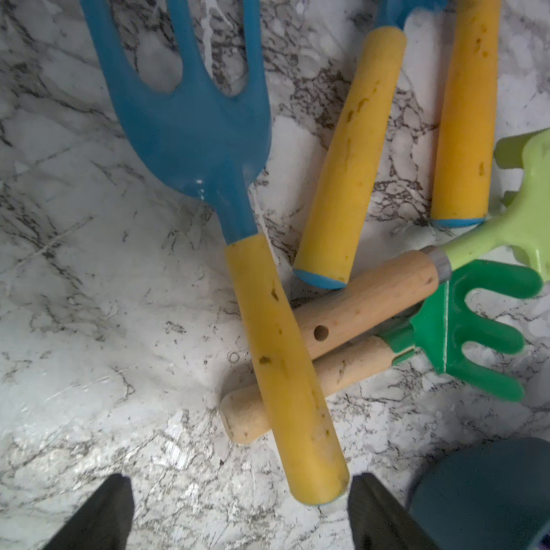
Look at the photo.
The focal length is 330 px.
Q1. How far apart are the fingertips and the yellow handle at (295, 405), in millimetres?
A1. approximately 37 mm

